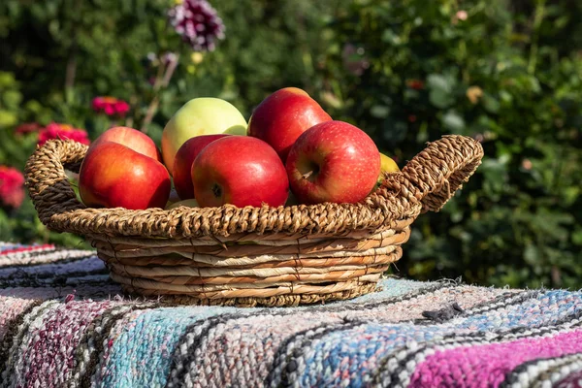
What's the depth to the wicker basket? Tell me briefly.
The depth is 0.786 m.
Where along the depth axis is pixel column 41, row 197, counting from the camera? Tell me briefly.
The depth is 0.898 m.
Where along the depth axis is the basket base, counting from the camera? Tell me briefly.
Around 0.820 m.
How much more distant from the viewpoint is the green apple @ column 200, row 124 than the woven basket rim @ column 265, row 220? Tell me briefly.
0.173 m, approximately.
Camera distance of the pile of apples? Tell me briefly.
0.812 m from the camera.
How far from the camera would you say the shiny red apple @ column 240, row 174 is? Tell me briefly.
Roughly 0.806 m from the viewpoint.
